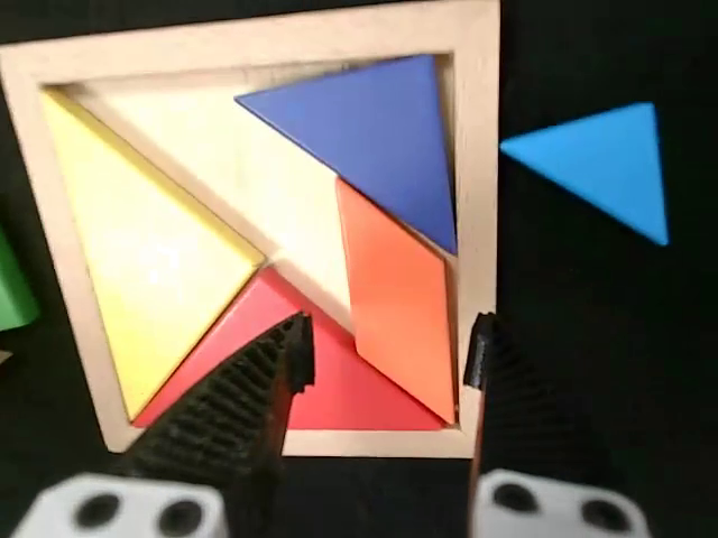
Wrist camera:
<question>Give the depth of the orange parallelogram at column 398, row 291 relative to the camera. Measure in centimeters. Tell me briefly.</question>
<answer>Approximately 13.8 cm.</answer>
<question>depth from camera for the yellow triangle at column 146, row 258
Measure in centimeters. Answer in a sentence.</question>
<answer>The depth is 14.6 cm.</answer>
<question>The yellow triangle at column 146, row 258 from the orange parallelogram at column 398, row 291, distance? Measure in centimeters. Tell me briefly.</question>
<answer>Somewhere around 7.2 cm.</answer>
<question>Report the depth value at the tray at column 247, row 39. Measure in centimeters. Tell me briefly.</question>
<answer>Approximately 12.2 cm.</answer>
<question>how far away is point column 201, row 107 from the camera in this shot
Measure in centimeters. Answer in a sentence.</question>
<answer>That's 13.1 cm.</answer>
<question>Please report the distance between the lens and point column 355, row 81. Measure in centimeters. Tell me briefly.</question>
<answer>Depth: 11.9 cm.</answer>
